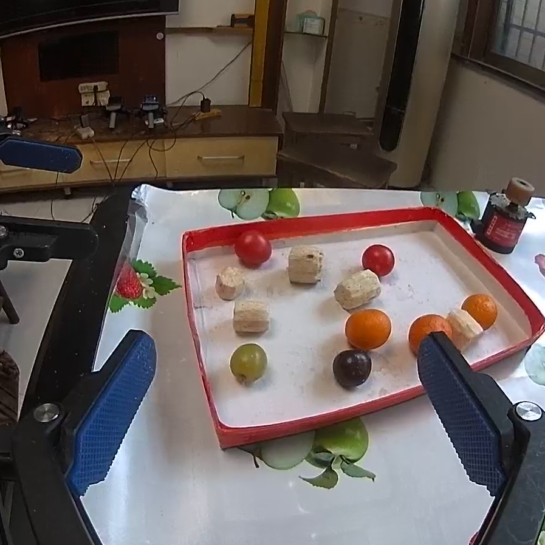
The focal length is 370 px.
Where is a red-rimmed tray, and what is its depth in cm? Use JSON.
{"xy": [506, 282], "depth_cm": 32.6}
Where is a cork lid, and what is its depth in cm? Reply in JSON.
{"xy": [520, 189], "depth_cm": 37.1}
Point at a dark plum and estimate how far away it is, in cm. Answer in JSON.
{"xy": [352, 369], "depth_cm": 24.4}
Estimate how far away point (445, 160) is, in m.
2.098
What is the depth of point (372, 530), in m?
0.165
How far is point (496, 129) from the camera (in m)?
1.636
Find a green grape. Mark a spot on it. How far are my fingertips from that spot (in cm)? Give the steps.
Where the fingertips would meet: pixel (287, 335), depth ≈ 12.9 cm
Green grape: pixel (249, 363), depth ≈ 24.3 cm
Ahead = object depth - fingertip depth = 24.3 - 12.9 = 11.4 cm
Right of the fingertips ≈ -2.5 cm
Down from the fingertips ≈ 5.2 cm
Total distance = √(ahead² + right² + down²) = √(11.4² + (-2.5)² + 5.2²) = 12.8 cm
